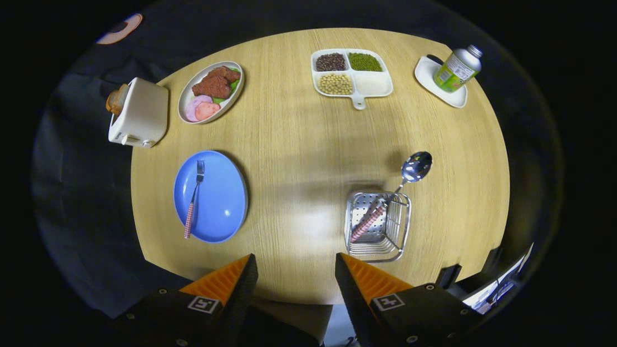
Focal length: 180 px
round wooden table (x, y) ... column 296, row 139
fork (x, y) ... column 191, row 206
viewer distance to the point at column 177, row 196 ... 13.3 inches
